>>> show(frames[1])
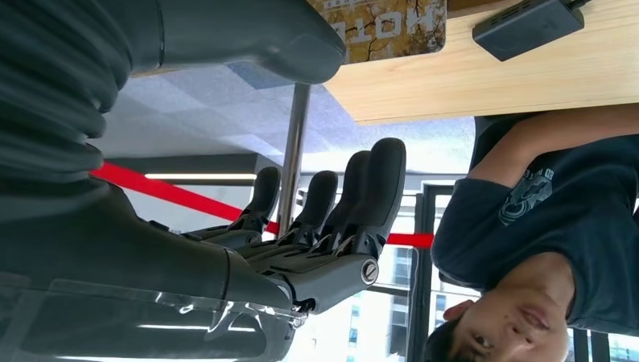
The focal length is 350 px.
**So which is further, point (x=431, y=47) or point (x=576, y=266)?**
Point (x=576, y=266).

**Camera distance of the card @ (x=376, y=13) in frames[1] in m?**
Approx. 0.100 metres.

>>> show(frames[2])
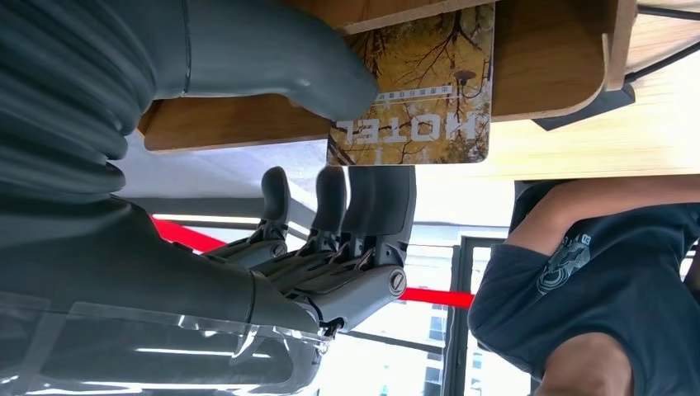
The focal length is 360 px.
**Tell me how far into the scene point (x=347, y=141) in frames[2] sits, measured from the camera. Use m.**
Approx. 0.103 metres.

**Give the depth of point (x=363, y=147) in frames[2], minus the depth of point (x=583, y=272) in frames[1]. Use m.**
-0.329 metres.

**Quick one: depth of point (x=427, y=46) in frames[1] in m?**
Approx. 0.093 metres.

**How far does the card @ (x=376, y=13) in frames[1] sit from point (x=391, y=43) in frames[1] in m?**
Approx. 0.011 metres.

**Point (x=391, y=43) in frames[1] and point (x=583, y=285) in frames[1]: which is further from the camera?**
Point (x=583, y=285) in frames[1].

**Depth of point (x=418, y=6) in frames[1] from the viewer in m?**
Approx. 0.095 metres.

